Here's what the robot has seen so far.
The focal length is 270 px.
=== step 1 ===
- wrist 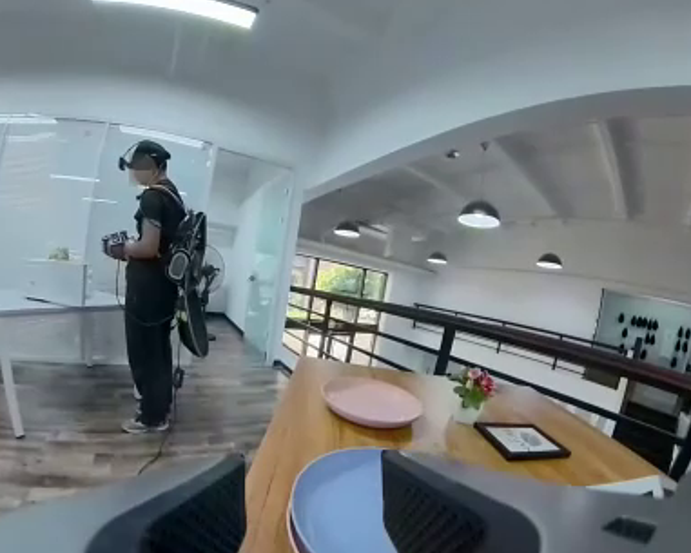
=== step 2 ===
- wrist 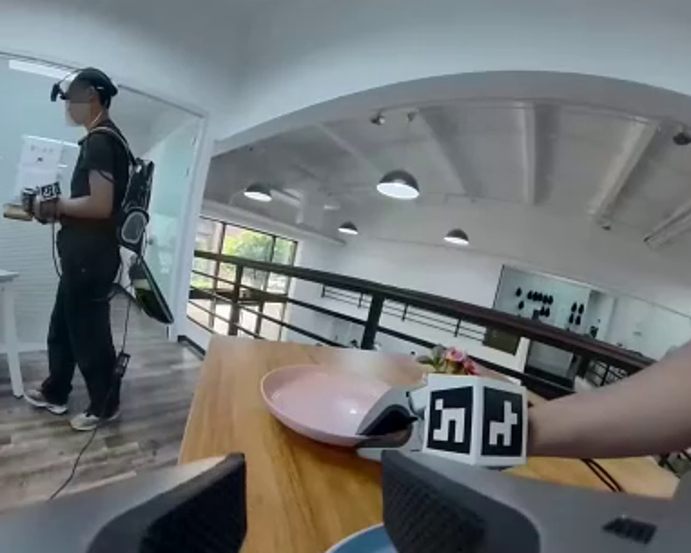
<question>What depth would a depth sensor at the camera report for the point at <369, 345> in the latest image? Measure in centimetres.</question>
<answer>147 cm.</answer>
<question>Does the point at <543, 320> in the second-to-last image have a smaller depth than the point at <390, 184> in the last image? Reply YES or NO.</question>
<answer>NO.</answer>
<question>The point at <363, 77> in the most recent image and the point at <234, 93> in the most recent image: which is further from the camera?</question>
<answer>The point at <234, 93> in the most recent image.</answer>
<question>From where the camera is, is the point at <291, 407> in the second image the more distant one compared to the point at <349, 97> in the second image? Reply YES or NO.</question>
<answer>NO.</answer>
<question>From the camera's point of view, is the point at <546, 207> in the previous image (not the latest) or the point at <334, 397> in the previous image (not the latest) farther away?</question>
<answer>The point at <546, 207> in the previous image (not the latest).</answer>
